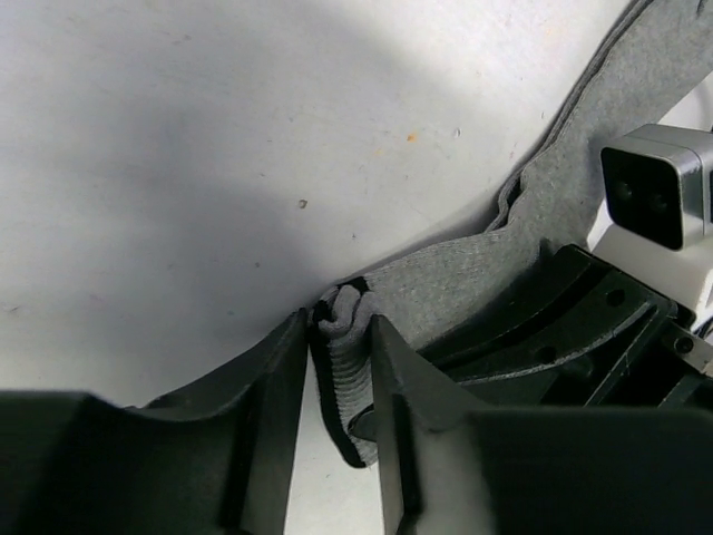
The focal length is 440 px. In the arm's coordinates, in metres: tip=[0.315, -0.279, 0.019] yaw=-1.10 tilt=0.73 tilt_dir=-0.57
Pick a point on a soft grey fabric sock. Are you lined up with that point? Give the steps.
Soft grey fabric sock: pixel (654, 56)
Spot straight below the gripper: (337, 322)
Error right in the picture ~ 0.173 m
Error up in the picture ~ 0.075 m
Picture right, in the arm's axes = (cos(yaw), sin(yaw)) = (cos(-1.10), sin(-1.10)) = (0.454, -0.891)
Picture up, in the arm's axes = (-sin(yaw), cos(yaw)) = (0.891, 0.454)
Move = error right * picture right + error up * picture up = 0.173 * (0.454, -0.891) + 0.075 * (0.891, 0.454) = (0.145, -0.120) m
Target = tip + move = (0.315, -0.279) + (0.145, -0.120) = (0.460, -0.399) m
Length of the move = sqrt(0.145**2 + (-0.120)**2) = 0.188 m
Lined up (within 0.02 m)? 0.188 >= 0.02, so no
